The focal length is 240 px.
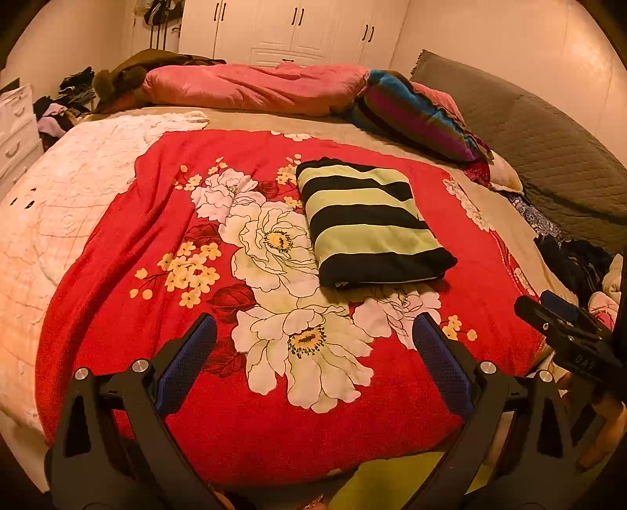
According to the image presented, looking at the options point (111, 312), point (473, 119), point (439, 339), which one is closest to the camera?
point (439, 339)

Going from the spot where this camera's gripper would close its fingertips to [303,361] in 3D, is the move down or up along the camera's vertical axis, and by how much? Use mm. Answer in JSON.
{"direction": "down", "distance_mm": 79}

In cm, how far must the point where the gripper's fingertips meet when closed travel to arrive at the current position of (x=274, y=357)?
12.7

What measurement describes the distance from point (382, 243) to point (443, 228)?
0.794 feet

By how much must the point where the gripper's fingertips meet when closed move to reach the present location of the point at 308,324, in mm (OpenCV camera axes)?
(-6, 48, 128)

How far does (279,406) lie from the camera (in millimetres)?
191

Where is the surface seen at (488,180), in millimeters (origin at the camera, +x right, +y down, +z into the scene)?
(740, -294, 790)

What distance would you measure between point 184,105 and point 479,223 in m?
1.08

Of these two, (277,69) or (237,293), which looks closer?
(237,293)

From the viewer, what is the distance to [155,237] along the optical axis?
29.2cm

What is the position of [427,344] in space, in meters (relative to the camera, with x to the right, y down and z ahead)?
(0.052, 0.043, 0.096)

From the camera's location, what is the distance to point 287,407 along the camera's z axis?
191 mm

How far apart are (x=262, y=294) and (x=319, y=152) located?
0.41 metres

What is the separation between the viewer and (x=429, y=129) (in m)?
0.72

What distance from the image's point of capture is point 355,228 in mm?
305

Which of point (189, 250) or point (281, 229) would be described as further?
point (281, 229)

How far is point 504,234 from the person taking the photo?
1.776 ft

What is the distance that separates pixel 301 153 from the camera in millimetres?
535

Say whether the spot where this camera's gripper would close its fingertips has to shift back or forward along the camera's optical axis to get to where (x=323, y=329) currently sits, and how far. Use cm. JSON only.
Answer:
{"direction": "forward", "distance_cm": 12.5}

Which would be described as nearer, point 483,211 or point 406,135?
point 483,211

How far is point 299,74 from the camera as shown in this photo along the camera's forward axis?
0.76 m

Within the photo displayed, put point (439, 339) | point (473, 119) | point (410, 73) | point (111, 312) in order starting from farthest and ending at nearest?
point (410, 73)
point (473, 119)
point (111, 312)
point (439, 339)

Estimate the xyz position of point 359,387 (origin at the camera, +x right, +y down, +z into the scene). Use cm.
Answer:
(4.7, 14.0, 21.5)

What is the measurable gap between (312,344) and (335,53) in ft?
9.44

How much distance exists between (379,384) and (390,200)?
26.5 cm

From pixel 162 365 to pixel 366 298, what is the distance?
25.7 centimetres

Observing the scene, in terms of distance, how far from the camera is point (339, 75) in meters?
0.75
